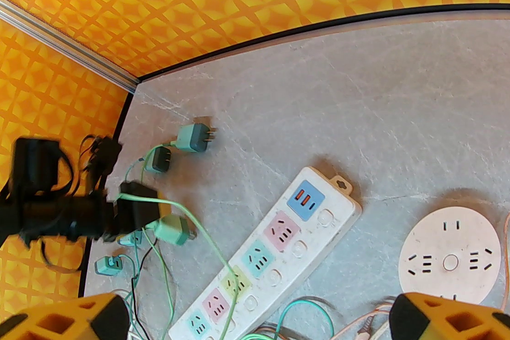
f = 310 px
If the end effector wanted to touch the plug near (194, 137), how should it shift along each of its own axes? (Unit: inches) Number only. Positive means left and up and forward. 3.4, -4.2, 14.6
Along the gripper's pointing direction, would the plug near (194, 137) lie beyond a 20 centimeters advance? Yep
